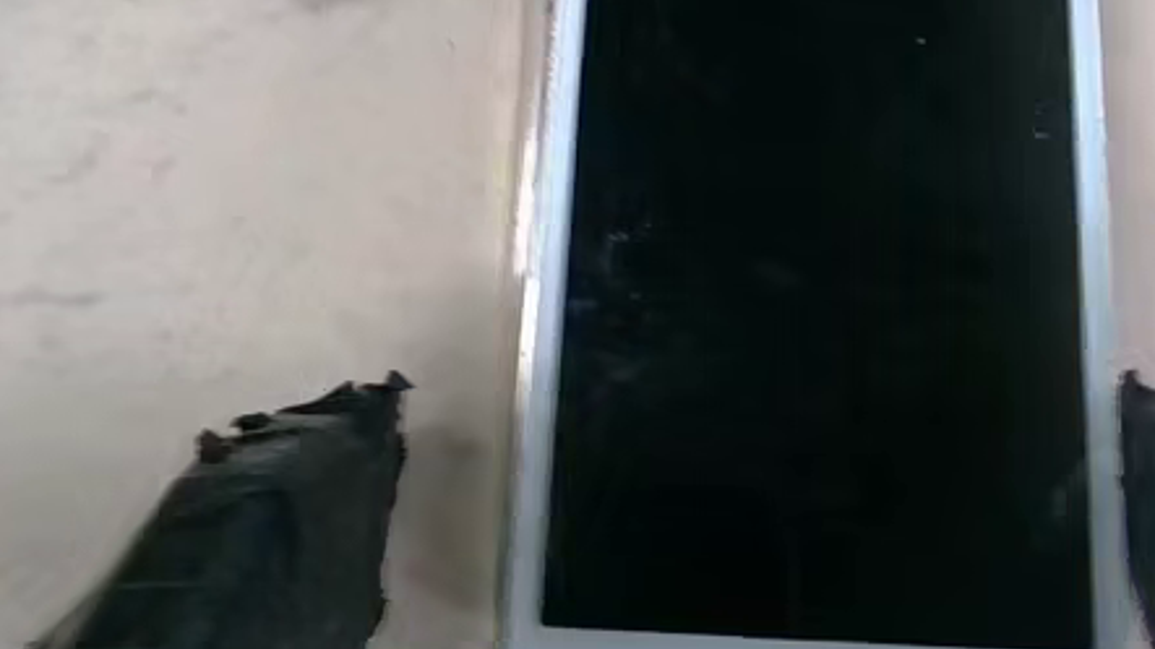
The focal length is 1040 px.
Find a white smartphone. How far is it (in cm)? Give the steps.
Position in the image: (812, 595)
Edge pixels: (525, 280), (1106, 280)
Span in the image = 1106 - 525 = 581 px
Physical span ≈ 5.6 cm
Depth = focal length * physical span / span in the image = 1040 * 5.6 / 581 = 10.0 cm
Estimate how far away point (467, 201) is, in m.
0.114
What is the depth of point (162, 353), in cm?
10.8
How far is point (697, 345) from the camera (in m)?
0.097
